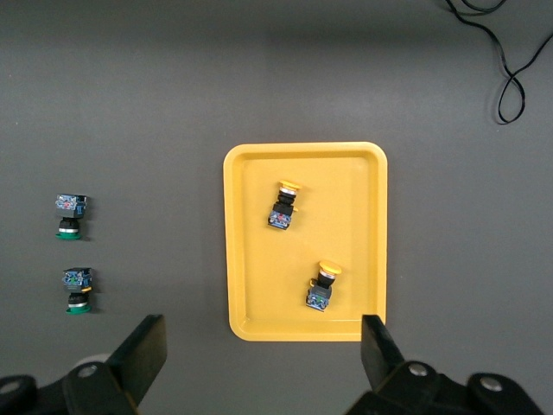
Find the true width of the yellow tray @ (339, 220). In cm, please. 26.5 cm
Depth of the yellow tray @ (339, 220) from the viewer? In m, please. The yellow tray @ (339, 220) sits about 0.575 m away.
